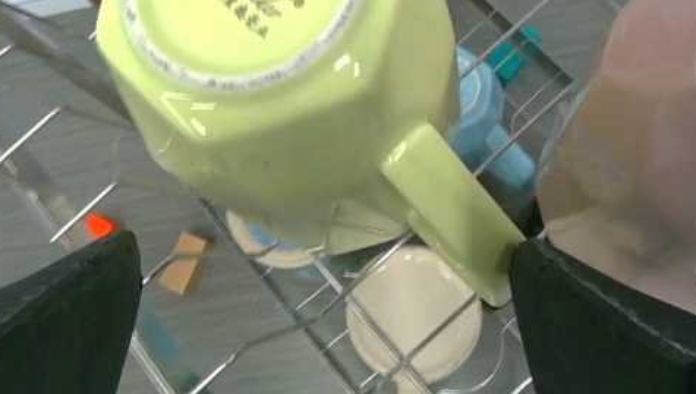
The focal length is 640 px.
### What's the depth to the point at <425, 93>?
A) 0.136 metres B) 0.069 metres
A)

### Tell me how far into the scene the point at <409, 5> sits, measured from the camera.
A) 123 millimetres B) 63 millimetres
A)

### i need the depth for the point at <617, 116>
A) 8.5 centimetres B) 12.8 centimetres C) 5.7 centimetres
B)

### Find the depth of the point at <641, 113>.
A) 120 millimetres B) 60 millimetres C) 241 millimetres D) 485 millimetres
A)

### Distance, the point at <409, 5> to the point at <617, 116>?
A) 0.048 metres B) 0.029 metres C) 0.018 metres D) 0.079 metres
A)

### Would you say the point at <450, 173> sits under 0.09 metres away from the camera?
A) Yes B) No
B)

